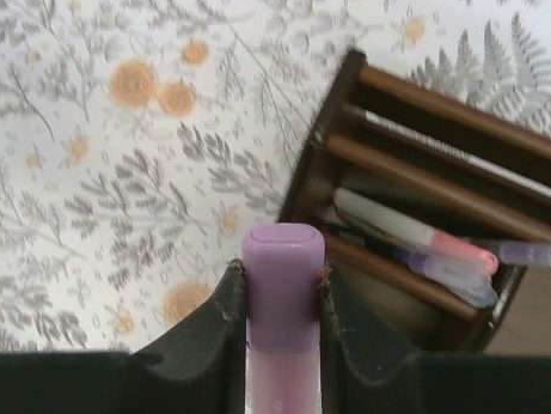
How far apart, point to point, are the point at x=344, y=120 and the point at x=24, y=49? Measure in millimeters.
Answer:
About 319 millimeters.
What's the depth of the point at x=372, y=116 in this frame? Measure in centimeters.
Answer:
The depth is 25.3 centimeters.
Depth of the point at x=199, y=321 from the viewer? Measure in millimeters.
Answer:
Close to 98 millimeters.
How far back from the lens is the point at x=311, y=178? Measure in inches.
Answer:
Maybe 8.3 inches.
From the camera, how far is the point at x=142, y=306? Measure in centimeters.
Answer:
About 35.1 centimeters.
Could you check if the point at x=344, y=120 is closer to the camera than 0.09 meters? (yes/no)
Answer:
no
